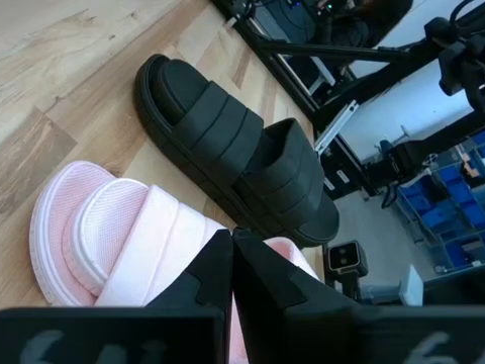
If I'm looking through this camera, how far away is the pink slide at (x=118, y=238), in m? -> 0.196 m
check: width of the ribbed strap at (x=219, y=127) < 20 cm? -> yep
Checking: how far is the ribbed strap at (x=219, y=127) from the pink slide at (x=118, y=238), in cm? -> 17.1 cm
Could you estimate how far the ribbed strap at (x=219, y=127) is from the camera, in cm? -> 32.5 cm
